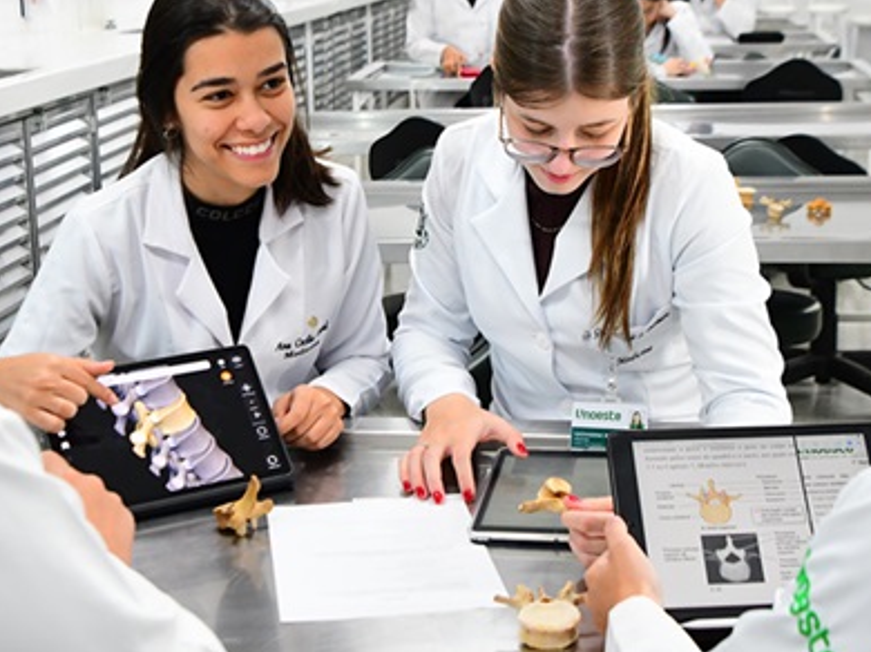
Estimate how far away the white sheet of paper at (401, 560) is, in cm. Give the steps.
Edge pixels: (271, 566), (486, 548)
Physical span ≈ 23.2 cm
Apparent span = sqrt((486 - 271)^2 + (566 - 548)^2) = 216 px
Focal length ≈ 1430 px
Distance from the camera = focal length * physical span / apparent span = 1430 * 23.2 / 216 = 153.6 cm
